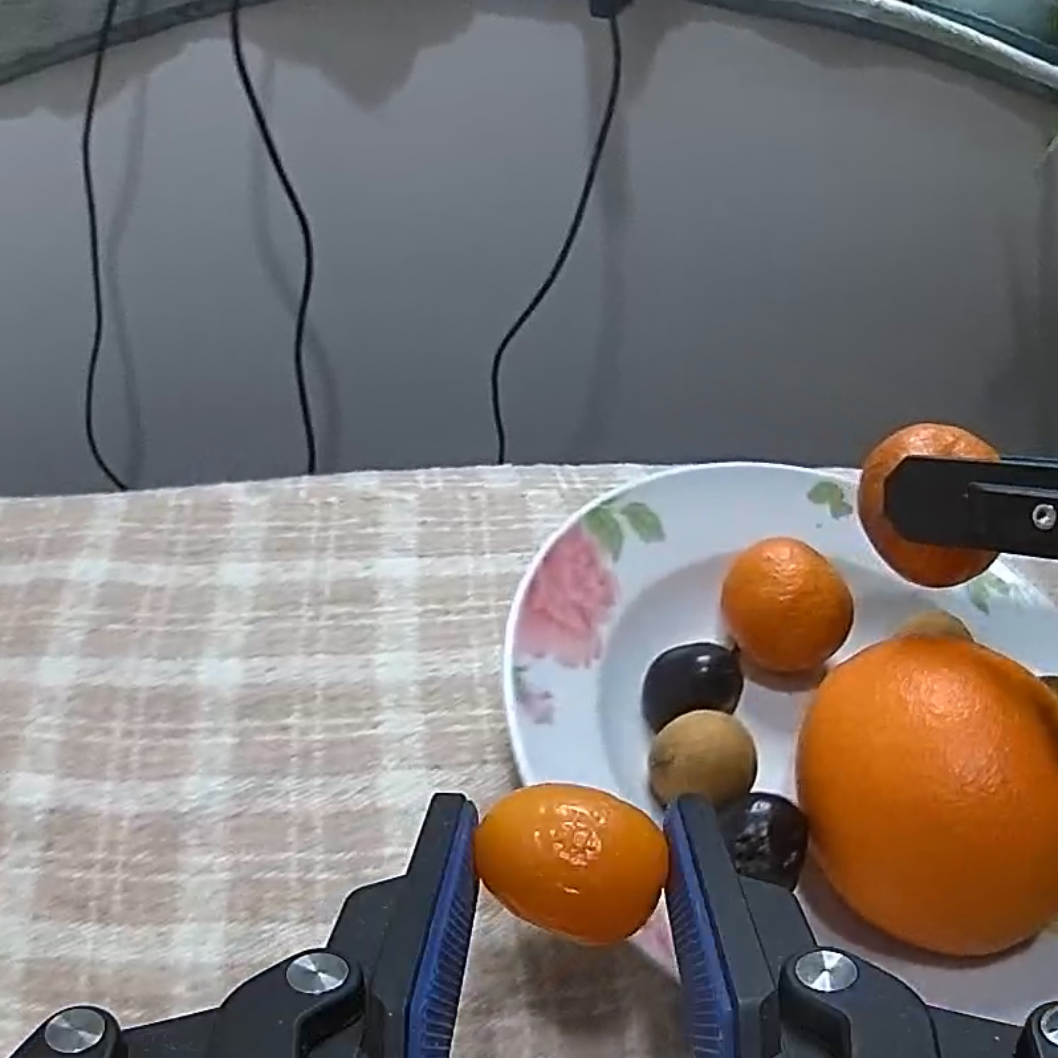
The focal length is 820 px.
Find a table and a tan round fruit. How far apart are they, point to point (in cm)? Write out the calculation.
Table: pixel (123, 683), depth ≈ 19.7 cm
Tan round fruit: pixel (700, 759), depth ≈ 17.9 cm
Gap in the image plane ≈ 15.1 cm
Depth gap = 19.7 − 17.9 = 1.8 cm
Distance = √(gap in the image plane² + depth gap²) = √(15.1² + 1.8²) = 15.2 cm
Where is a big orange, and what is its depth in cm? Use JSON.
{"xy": [952, 796], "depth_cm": 14.2}
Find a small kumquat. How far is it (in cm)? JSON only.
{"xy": [570, 862], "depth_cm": 11.0}
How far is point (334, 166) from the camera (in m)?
0.346
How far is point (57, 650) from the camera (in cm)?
19.9
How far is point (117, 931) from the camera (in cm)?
15.2
